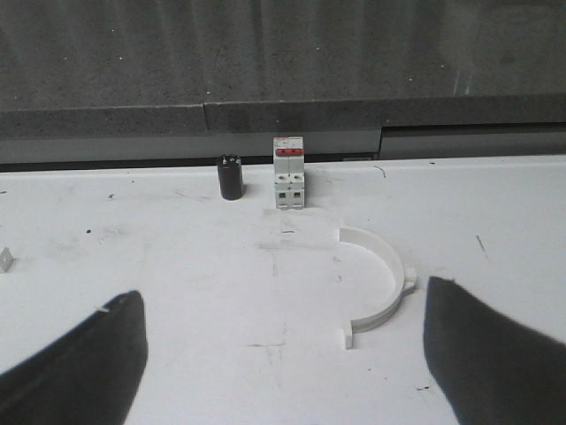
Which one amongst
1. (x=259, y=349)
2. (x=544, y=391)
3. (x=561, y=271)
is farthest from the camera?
(x=561, y=271)

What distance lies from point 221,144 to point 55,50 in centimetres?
32.4

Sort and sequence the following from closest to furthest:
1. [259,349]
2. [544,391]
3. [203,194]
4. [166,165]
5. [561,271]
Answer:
[544,391] < [259,349] < [561,271] < [203,194] < [166,165]

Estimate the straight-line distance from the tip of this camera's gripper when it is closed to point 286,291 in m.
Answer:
0.32

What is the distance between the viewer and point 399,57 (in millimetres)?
608

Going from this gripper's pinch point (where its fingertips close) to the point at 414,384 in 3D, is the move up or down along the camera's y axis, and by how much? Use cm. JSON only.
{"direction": "down", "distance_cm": 11.7}

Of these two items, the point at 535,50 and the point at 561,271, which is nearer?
the point at 561,271

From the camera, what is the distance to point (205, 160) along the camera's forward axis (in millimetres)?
611

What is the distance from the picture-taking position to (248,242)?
0.49 meters

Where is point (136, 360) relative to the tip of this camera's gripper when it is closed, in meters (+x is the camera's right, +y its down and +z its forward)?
(-0.039, 0.007, -0.007)

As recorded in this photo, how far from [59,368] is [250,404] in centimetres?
30.3

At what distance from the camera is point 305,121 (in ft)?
1.79

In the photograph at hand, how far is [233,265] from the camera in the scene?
0.46 metres

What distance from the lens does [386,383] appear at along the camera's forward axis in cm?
35.9

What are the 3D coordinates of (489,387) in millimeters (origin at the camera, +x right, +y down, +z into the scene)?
(41, 37, 87)

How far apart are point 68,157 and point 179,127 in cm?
17.4

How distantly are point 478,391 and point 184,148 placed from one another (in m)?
0.54

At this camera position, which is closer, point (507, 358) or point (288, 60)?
point (507, 358)

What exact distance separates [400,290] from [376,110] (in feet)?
0.76

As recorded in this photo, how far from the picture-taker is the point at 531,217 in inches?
19.70

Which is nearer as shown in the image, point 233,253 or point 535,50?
point 233,253

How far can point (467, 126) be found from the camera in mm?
570

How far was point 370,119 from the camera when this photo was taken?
1.771 feet

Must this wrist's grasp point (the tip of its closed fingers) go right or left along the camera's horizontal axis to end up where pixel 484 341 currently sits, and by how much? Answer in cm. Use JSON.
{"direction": "right", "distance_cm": 3.8}

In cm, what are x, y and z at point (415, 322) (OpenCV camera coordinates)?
(12.4, 11.0, 40.2)

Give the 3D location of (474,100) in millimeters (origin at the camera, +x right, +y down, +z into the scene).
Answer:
(231, -121, 521)

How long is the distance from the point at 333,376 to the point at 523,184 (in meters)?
0.36
